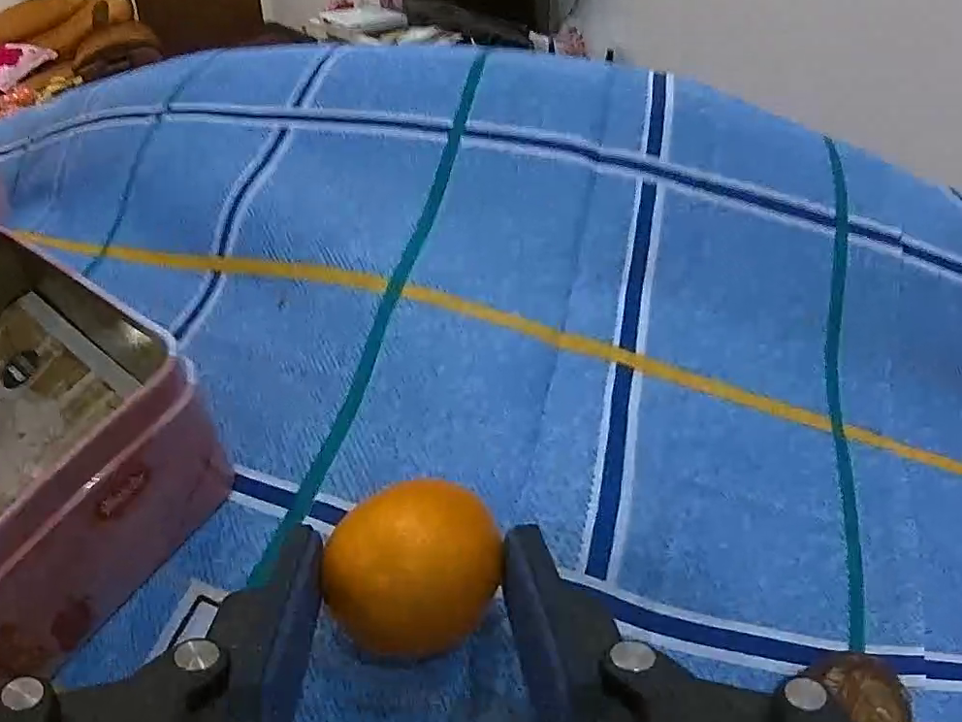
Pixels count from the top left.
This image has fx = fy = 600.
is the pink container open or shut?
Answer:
It's open, with its inside visible.
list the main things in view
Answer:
orange fruit, gripper fingers, pink tin, checked blue cloth, brown round object
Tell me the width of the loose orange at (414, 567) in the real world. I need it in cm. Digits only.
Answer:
3.8
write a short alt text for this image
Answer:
A gripper's two dark fingers hold a round orange fruit over a blue checked cloth, beside a pink tin.
